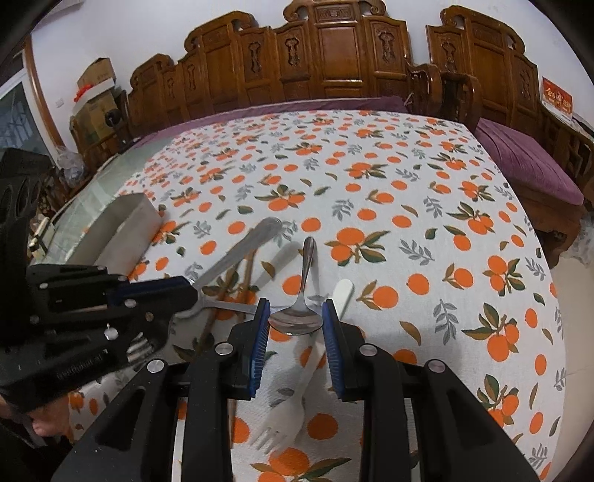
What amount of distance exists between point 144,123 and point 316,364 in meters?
2.086

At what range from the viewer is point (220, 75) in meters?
1.023

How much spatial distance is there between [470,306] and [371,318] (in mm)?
93

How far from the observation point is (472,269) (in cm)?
17.0

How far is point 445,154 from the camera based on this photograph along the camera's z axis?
0.303m

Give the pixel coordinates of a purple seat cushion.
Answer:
(527,162)

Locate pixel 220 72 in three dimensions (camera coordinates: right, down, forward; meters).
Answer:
(-0.450, -1.072, 1.009)

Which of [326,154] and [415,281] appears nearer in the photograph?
[415,281]

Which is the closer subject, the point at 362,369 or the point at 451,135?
the point at 362,369

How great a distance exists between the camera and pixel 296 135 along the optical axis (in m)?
0.410

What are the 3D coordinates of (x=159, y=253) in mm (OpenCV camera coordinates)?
(-178, 4, 260)

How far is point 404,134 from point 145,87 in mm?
1929

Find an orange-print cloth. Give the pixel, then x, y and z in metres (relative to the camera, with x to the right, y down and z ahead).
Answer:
(408,223), at (0.120, -0.029, 0.220)

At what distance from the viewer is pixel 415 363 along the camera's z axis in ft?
0.446

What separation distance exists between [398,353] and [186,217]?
0.303 m

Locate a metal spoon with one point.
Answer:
[302,297]

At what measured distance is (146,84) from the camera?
1140mm

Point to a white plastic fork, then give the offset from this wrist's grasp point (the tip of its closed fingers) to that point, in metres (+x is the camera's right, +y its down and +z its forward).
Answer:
[297, 400], offset (0.000, 0.070, 0.006)

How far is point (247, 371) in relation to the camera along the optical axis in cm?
7.0

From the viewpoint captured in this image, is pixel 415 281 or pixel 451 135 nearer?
pixel 415 281

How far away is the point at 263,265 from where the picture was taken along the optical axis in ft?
0.716
